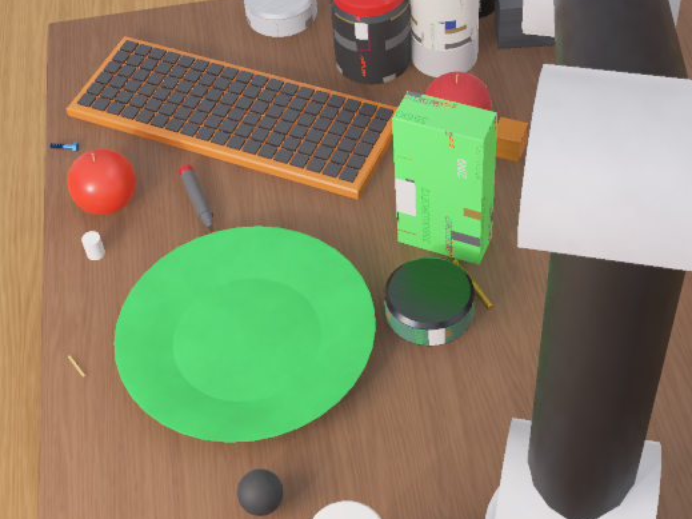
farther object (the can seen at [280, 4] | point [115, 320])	The can seen at [280, 4].
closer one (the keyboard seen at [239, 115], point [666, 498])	Point [666, 498].
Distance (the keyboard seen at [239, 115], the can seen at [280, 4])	168 mm.
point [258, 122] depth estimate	1313 mm.
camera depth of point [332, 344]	1133 mm.
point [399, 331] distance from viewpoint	1132 mm.
